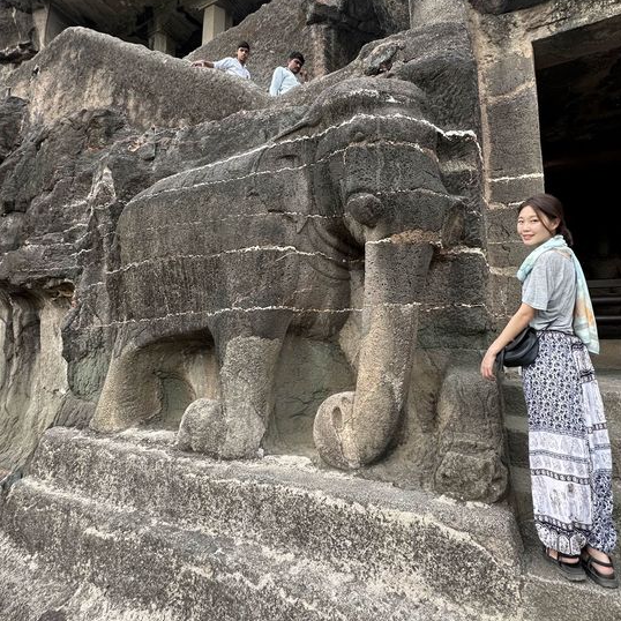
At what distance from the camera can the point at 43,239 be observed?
3996mm

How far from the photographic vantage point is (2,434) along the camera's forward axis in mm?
4508

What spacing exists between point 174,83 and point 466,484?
142 inches

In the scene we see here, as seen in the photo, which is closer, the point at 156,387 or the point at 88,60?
the point at 156,387

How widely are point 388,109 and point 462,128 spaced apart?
1.82 ft

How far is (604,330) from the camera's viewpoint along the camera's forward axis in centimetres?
621

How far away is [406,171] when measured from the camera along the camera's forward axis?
171 centimetres

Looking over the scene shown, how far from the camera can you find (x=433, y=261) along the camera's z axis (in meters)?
1.95

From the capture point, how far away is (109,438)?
241cm

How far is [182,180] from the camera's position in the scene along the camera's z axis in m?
2.37

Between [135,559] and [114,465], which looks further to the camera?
[114,465]

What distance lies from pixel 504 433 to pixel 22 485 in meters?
2.49

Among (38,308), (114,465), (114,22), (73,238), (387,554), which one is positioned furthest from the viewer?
(114,22)

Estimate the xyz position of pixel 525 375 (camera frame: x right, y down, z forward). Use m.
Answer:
(0.74, 0.22, 1.49)

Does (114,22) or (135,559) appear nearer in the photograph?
(135,559)

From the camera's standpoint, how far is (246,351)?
1.97 meters

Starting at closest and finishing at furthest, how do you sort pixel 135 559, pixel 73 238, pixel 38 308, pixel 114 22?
pixel 135 559, pixel 73 238, pixel 38 308, pixel 114 22

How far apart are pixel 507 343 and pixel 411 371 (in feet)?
1.36

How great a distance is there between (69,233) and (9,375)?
6.43ft

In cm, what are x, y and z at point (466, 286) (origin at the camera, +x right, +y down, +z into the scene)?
(72, -11, 199)

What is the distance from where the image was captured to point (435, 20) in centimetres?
296

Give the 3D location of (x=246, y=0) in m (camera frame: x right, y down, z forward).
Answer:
(-1.84, -8.94, 12.46)

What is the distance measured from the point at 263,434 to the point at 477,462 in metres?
0.91
